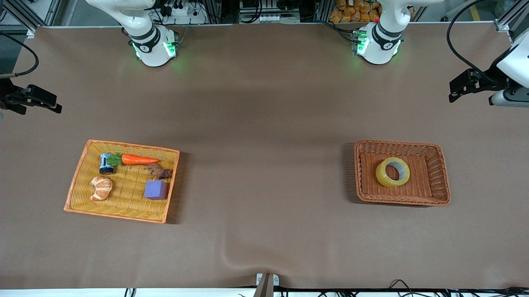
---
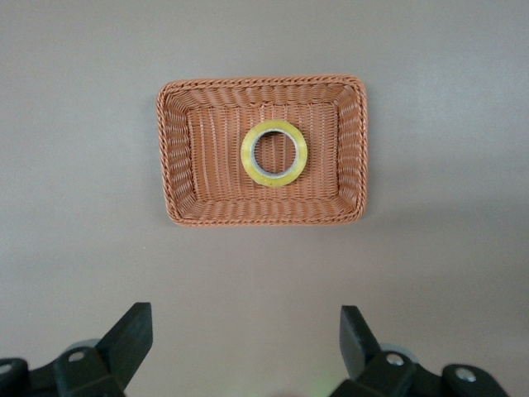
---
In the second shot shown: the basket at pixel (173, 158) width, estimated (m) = 0.242
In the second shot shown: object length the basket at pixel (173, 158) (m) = 0.348
